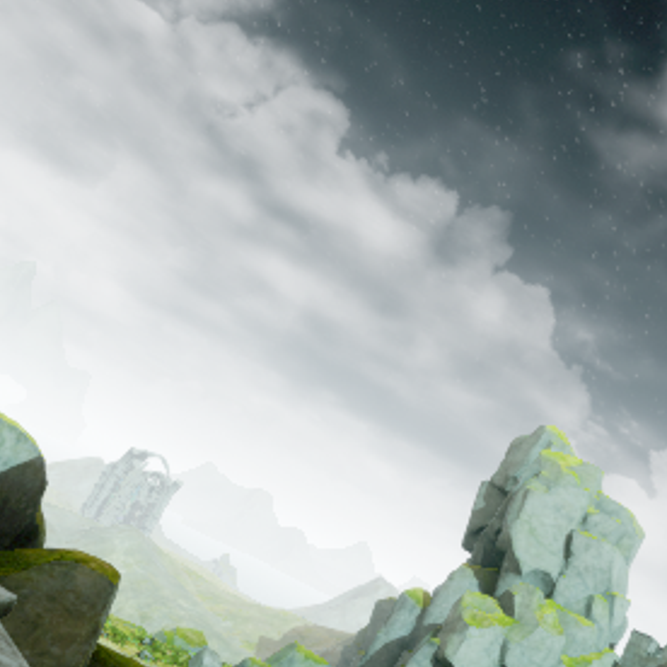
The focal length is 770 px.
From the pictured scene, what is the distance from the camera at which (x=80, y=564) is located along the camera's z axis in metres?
14.2

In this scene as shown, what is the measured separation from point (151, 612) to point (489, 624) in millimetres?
41709

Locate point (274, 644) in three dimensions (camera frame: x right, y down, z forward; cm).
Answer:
(-541, 3000, 7287)

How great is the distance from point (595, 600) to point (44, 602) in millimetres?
31543

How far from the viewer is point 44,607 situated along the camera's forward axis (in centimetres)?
1364

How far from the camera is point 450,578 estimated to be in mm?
41829

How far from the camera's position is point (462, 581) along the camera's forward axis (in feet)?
135

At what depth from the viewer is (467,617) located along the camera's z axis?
35417 mm

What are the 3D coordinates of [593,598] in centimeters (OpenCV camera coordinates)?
(1370, 1407, 3754)

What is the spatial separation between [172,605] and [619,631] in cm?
4521

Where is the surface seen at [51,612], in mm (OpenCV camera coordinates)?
(-4568, 4805, 13665)

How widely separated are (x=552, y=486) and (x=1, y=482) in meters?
33.0

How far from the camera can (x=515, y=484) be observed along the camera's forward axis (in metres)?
44.1

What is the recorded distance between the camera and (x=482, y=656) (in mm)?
34188

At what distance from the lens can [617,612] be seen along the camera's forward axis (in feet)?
122

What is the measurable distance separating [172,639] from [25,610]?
25588 millimetres

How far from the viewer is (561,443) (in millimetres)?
48810
